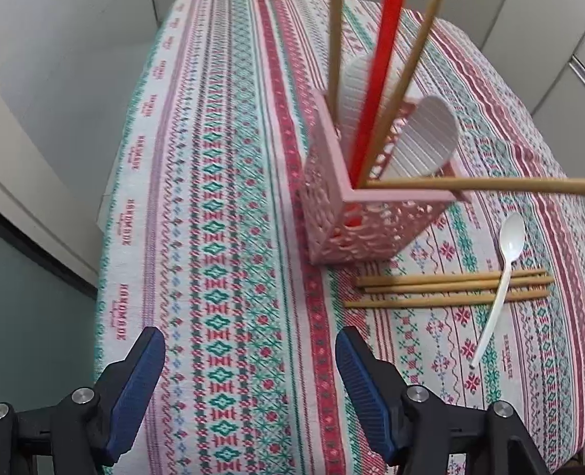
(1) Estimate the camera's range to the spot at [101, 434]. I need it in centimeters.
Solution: 5.3 cm
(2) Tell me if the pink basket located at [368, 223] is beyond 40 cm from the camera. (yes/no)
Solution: No
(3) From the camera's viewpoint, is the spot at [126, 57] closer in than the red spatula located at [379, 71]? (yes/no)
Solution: No
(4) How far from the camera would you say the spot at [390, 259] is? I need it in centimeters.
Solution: 24.0 cm
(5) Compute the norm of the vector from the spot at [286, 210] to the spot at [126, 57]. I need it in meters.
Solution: 0.713 m
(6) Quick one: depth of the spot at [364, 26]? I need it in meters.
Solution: 0.425 m
